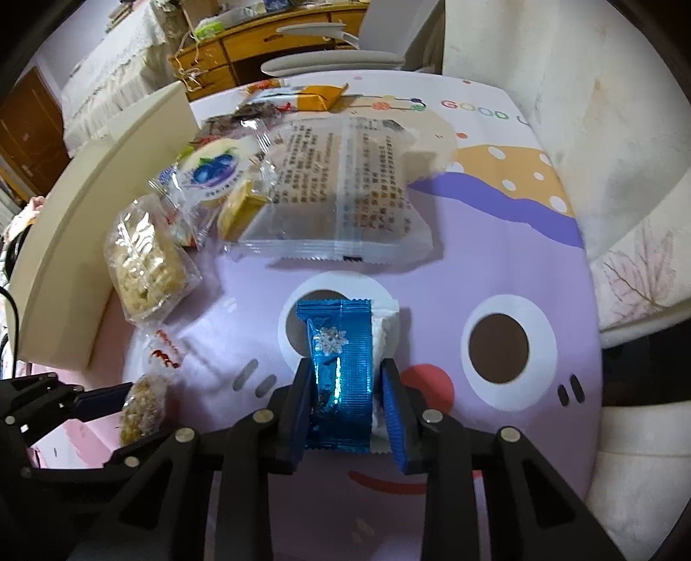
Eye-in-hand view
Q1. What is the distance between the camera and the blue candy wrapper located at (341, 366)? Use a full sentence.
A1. Seen from the camera, the blue candy wrapper located at (341, 366) lies at a depth of 11.1cm.

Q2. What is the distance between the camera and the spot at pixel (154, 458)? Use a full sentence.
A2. Seen from the camera, the spot at pixel (154, 458) lies at a depth of 5.0cm.

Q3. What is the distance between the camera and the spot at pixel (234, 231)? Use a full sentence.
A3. Seen from the camera, the spot at pixel (234, 231) lies at a depth of 15.5cm.

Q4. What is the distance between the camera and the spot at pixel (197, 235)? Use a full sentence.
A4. Seen from the camera, the spot at pixel (197, 235) lies at a depth of 16.3cm.

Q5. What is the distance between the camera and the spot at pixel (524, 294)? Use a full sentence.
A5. Seen from the camera, the spot at pixel (524, 294) lies at a depth of 13.8cm.

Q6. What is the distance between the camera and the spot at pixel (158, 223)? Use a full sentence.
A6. Seen from the camera, the spot at pixel (158, 223) lies at a depth of 15.2cm.

